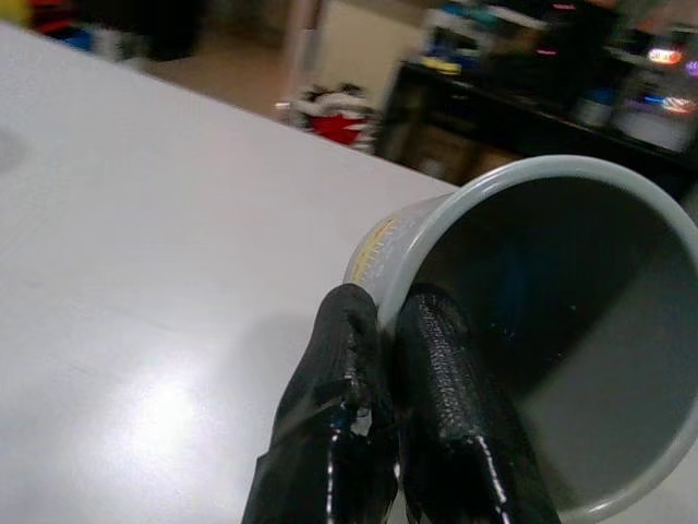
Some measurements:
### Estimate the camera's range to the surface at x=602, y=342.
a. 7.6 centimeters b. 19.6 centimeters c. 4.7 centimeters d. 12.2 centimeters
d. 12.2 centimeters

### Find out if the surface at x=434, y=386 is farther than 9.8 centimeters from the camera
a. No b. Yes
a. No

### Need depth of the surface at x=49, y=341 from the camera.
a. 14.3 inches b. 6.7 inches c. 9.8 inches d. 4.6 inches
c. 9.8 inches

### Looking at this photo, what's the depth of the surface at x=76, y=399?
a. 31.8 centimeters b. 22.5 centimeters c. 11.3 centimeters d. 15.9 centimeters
b. 22.5 centimeters

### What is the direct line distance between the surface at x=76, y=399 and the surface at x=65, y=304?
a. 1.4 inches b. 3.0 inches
b. 3.0 inches

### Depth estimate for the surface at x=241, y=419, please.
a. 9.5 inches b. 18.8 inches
a. 9.5 inches

